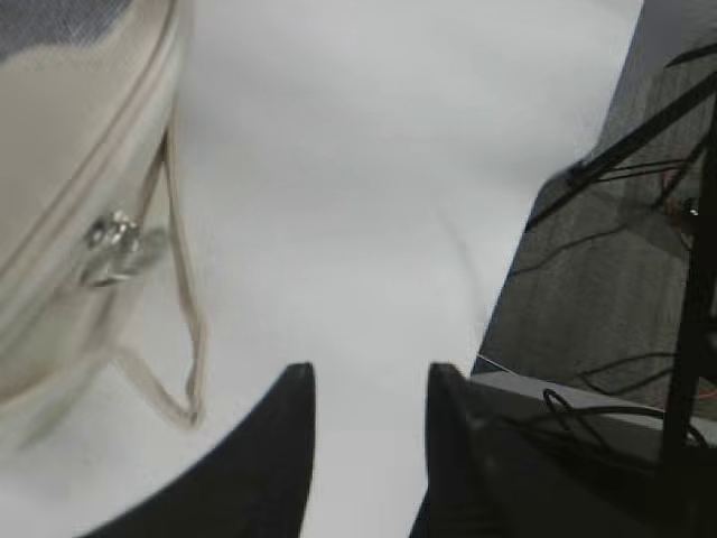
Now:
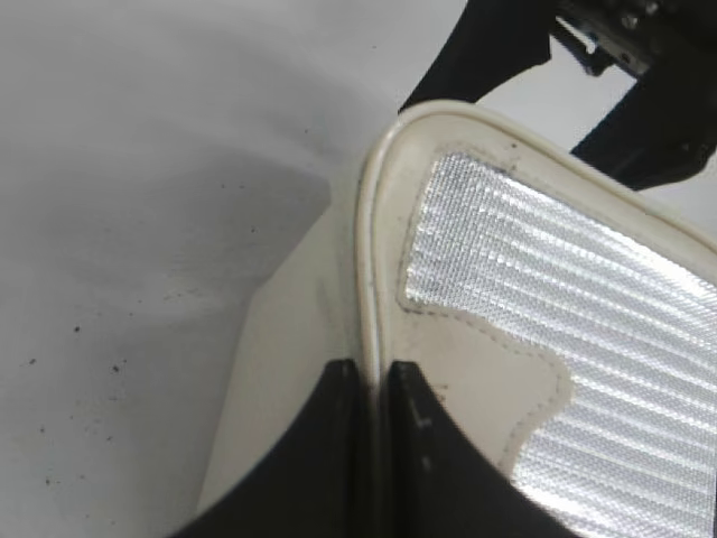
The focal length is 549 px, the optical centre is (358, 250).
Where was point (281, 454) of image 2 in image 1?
on the gripper
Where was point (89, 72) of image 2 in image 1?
out of view
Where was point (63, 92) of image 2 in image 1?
out of view
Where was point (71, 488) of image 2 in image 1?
out of view
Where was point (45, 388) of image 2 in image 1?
out of view
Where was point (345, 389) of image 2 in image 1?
on the gripper
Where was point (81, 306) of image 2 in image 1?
out of view
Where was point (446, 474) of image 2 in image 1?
on the gripper
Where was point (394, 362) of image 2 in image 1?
moved
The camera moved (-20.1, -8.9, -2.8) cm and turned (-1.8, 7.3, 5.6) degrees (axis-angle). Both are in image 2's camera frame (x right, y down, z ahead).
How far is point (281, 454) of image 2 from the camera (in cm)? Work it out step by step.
In image 1: it moves with the camera, so can't triangulate
Depth ≈ 8.1 cm
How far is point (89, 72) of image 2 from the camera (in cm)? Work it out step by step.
In image 1: out of view, so can't triangulate
Depth ≈ 28.8 cm
